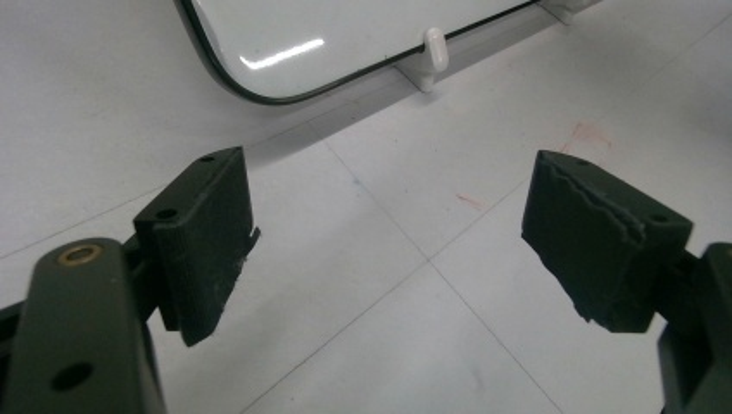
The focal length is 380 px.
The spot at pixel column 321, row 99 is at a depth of 20.3 centimeters.
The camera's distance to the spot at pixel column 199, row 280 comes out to 7.5 centimeters.
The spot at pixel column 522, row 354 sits 15.5 centimeters from the camera.
